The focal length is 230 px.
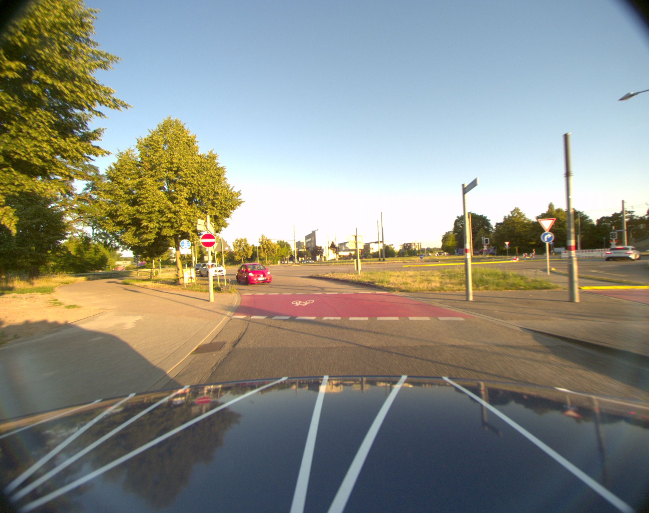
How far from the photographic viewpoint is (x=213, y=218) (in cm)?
1767

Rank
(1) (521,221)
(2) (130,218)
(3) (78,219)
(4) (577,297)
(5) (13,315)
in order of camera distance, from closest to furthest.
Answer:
(4) (577,297)
(5) (13,315)
(2) (130,218)
(3) (78,219)
(1) (521,221)

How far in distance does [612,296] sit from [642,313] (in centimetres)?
263

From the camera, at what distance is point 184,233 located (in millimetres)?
14228

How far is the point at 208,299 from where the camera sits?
35.5 feet

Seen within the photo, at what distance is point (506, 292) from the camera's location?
8.51 meters

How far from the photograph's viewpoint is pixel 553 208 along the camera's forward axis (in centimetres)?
5557

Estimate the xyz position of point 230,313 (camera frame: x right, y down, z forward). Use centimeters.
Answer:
(-321, 193, 784)

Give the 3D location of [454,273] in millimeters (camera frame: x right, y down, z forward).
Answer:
(7928, 1065, 14090)

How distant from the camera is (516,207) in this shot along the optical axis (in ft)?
211

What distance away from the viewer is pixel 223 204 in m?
17.4

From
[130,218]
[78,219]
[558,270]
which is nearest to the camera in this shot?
[130,218]

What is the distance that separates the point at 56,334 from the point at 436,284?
13.1m

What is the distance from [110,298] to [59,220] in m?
15.1

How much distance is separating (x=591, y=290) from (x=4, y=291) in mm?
32867

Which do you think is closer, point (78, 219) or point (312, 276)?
point (312, 276)

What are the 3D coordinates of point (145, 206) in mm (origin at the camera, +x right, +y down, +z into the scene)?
(-10131, -2820, 13194)

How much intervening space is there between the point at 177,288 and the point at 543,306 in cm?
1808

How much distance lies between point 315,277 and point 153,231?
10724mm

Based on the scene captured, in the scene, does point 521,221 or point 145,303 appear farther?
point 521,221

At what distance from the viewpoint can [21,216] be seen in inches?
681

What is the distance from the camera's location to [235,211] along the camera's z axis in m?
17.7

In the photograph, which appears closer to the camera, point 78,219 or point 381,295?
point 381,295
